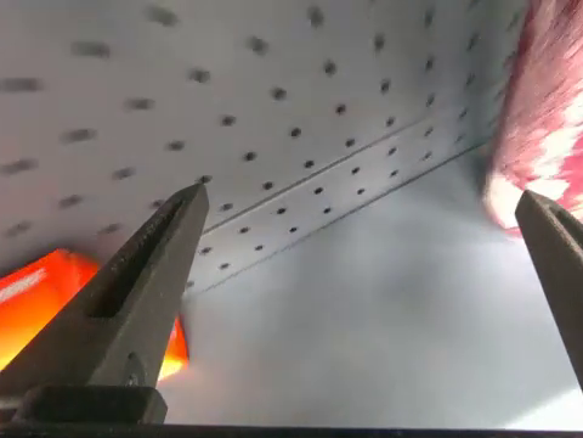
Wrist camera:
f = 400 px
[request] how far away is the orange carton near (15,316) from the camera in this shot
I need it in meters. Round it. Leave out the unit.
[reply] 0.18
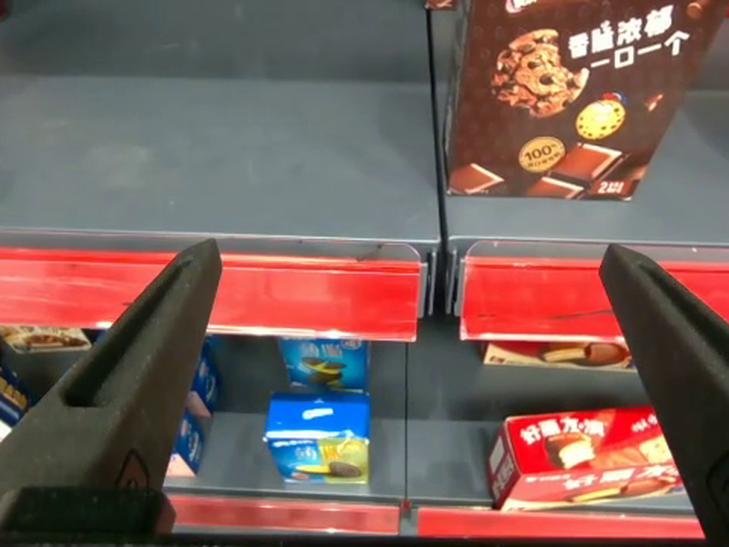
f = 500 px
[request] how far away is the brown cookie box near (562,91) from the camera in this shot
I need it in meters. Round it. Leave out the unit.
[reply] 0.19
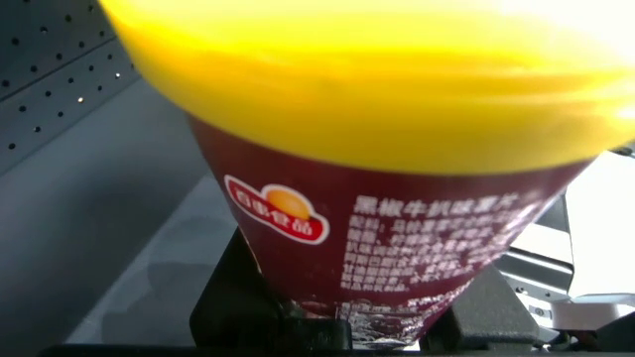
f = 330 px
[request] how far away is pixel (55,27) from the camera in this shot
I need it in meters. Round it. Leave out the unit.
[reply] 0.28
